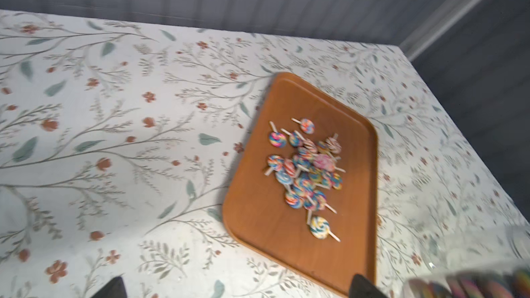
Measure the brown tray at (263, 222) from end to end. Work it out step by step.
Actual size ≈ 22.2 cm
Edges: (245, 149), (376, 212)
Apparent size = √((376 - 245)² + (212 - 149)²) = 145 px
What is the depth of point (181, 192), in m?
0.27
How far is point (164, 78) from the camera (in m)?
0.34
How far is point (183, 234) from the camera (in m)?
0.25
